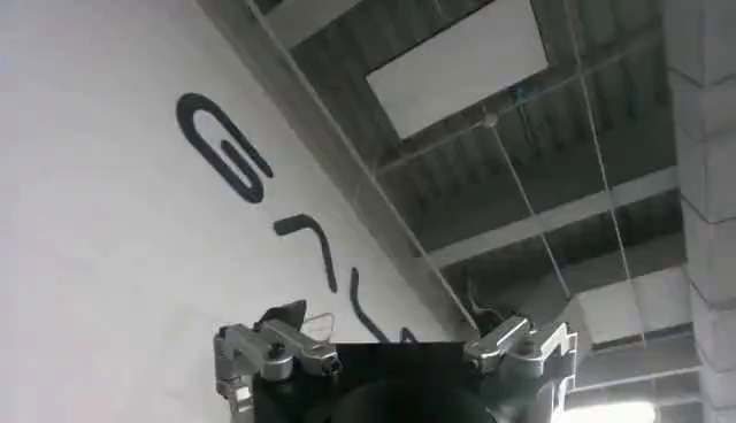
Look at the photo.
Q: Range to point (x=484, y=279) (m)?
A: 3.859
